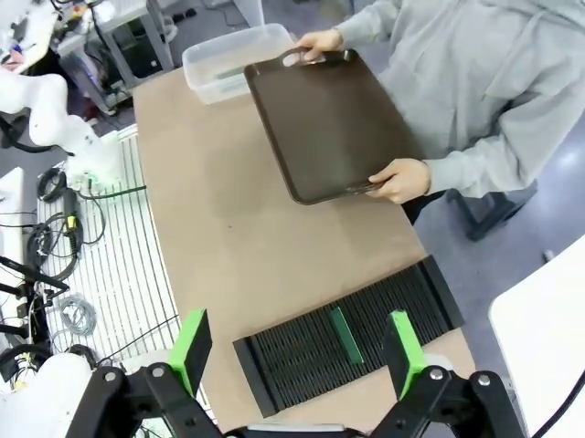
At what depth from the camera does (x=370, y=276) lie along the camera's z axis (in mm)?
729

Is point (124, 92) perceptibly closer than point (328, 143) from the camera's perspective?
No

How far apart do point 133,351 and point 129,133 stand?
0.767 m

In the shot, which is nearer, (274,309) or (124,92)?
(274,309)

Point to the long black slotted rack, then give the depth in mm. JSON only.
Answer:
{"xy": [292, 360], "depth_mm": 657}

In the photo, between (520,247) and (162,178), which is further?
(520,247)

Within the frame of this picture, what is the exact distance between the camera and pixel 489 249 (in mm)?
1612

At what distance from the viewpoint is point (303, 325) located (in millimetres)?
681

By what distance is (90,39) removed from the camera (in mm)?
1404

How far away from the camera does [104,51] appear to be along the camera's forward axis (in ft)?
6.199

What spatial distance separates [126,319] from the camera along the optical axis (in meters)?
0.853

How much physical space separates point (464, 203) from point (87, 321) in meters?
1.787

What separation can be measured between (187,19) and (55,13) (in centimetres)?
119.9

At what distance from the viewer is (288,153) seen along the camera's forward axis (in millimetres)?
644

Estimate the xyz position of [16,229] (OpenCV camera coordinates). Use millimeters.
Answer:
(-1040, 12, 926)

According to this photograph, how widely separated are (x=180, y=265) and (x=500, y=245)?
169.4 centimetres

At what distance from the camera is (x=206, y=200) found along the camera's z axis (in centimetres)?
81.5

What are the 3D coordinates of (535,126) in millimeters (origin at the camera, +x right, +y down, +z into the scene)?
(436, -179, 453)
